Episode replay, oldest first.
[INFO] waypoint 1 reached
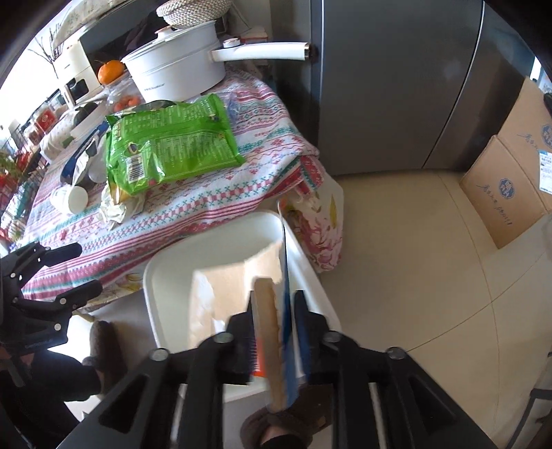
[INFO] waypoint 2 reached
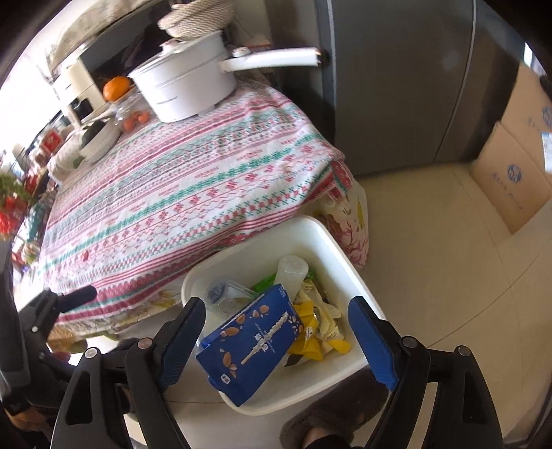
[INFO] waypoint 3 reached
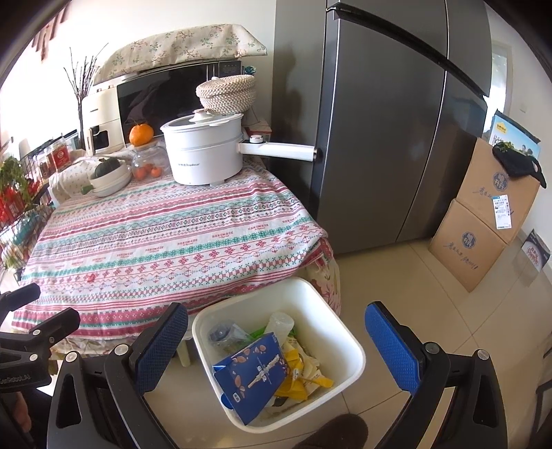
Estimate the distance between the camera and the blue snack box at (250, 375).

about 26.0cm

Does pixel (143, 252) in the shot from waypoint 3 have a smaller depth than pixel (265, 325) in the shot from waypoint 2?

nope

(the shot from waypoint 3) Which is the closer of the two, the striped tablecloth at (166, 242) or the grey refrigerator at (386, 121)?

the striped tablecloth

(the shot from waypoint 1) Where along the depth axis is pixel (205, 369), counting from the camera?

about 6.1cm

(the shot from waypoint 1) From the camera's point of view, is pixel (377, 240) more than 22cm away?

yep

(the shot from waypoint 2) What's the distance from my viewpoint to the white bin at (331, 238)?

about 27.4cm

